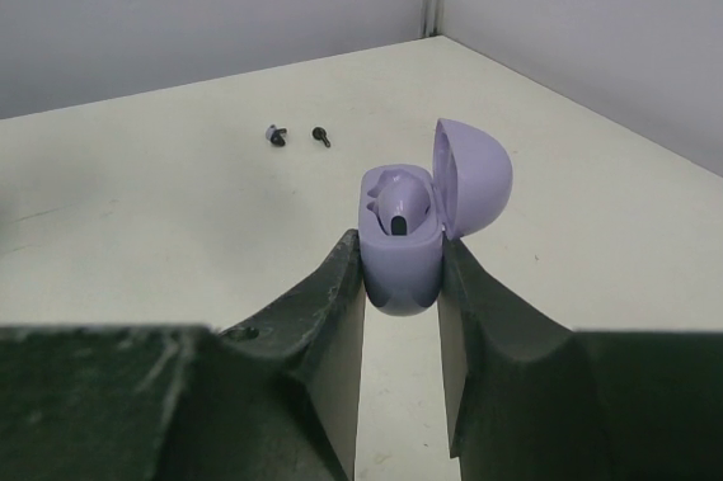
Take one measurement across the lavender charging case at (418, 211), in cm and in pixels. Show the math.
Physical size ≈ 4.7 cm
Edges: (364, 283), (480, 130)
Size in pixels = √((480 − 364)² + (283 − 130)²) = 192 px
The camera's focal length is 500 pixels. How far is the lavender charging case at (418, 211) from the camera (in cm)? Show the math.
Depth = focal length × physical size / size in pixels = 500 × 4.7 / 192 = 12.2 cm
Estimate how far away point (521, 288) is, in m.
0.402
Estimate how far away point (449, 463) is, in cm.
28.5
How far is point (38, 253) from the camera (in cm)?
39.4
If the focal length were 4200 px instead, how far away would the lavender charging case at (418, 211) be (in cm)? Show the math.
Depth = focal length × physical size / size in pixels = 4200 × 4.7 / 192 = 102.8 cm
